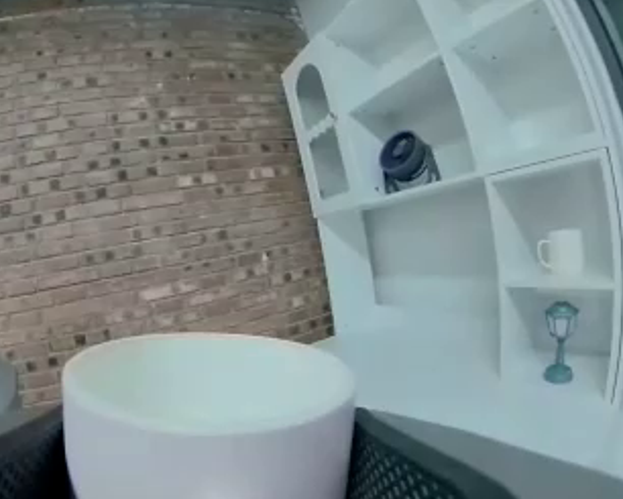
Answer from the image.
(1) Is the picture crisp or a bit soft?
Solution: The picture is a bit soft, with fine details slightly blurred.
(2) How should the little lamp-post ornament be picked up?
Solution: Gently, keeping it upright.
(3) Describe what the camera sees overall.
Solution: A white, rounded, open-topped container sits in the foreground between dark textured gripper fingers. Behind it are a brick wall on the left and a white shelving unit on the right. The unit holds a dark round-topped object, a white mug and a small teal lantern-style lamp.
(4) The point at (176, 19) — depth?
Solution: about 116.8 centimetres
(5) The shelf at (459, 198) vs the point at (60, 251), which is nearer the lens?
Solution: the point at (60, 251)
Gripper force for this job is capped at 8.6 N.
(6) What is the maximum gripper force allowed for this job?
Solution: The gripper force is capped at 8.6 N.
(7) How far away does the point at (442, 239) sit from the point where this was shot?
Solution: about 120.0 centimetres
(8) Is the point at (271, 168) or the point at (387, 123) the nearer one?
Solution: the point at (387, 123)
